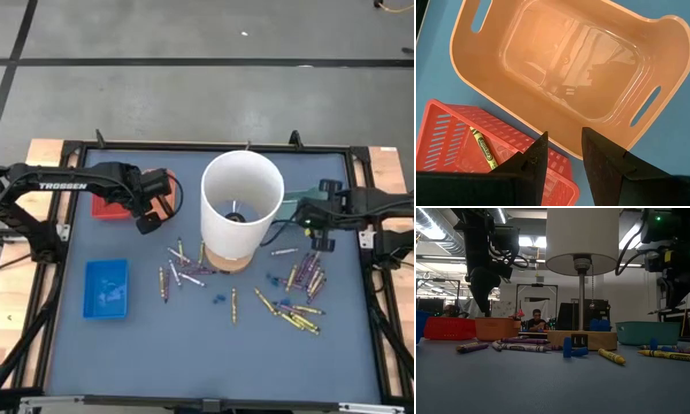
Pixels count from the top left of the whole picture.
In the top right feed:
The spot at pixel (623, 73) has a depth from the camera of 17 cm.
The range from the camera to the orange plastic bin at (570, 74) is 18 cm.
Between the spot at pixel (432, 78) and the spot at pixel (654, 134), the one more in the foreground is the spot at pixel (654, 134).
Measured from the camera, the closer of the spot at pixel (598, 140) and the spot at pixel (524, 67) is the spot at pixel (598, 140).
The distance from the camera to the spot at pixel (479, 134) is 21 cm.
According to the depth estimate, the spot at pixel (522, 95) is 17 cm from the camera.
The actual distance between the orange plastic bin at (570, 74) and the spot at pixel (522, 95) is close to 5 cm.
